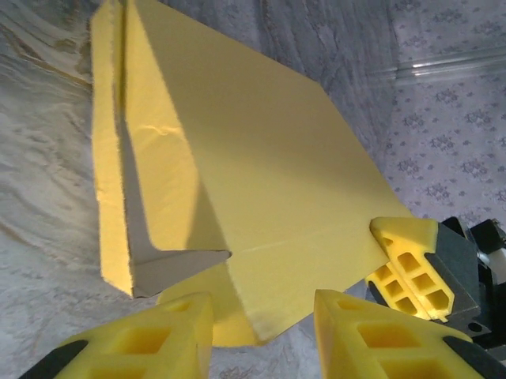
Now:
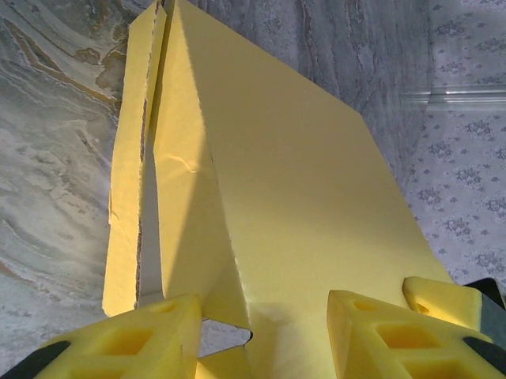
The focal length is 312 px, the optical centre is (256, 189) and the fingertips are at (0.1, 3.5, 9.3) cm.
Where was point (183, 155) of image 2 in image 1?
[154, 122]
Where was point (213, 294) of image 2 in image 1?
[195, 232]
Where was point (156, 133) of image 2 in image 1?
[127, 109]
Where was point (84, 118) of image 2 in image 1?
[70, 101]
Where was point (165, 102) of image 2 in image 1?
[132, 82]
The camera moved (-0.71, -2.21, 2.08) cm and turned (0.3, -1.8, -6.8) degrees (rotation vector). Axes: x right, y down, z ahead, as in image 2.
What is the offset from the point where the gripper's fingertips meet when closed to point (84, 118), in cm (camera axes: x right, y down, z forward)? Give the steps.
Same point in image 1: (70, 101)
Lens distortion: small, but the point shifts too little to triangulate reliably
Estimated depth: about 13.3 cm
Right of the camera = (x - centre x) * depth / focal length = (84 - 256) * 13.3 / 312 = -7.3 cm
Down from the camera = (y - centre y) * depth / focal length = (118 - 189) * 13.3 / 312 = -3.0 cm
Offset = (right, down, depth) - fingertips = (-7.3, -3.0, 13.3) - (0.1, 3.5, 9.3) = (-7.4, -6.5, 4.0) cm
Would closing now pinch that exact spot? no
